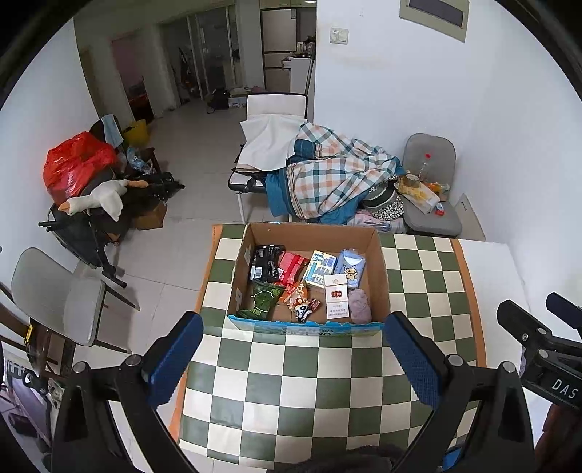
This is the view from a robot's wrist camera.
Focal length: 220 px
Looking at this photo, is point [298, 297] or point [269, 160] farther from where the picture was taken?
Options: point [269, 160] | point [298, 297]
point [269, 160]

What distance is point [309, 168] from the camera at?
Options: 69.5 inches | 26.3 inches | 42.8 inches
42.8 inches

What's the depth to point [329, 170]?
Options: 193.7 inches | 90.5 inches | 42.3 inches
42.3 inches

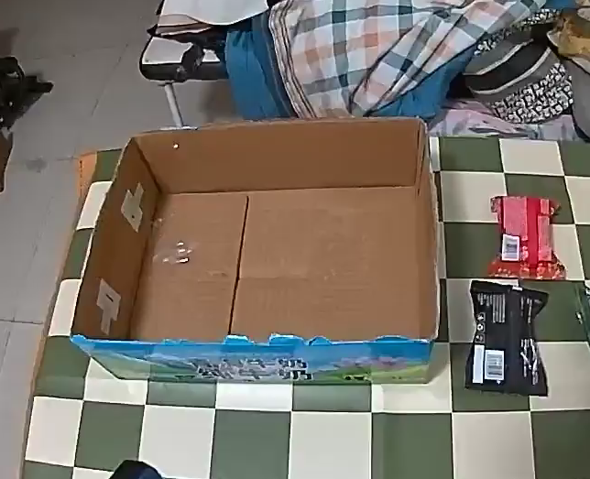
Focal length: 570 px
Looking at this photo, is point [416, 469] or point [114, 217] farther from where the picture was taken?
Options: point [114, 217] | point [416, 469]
point [114, 217]

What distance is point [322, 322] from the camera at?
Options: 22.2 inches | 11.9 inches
22.2 inches

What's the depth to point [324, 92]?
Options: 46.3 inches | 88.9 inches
46.3 inches

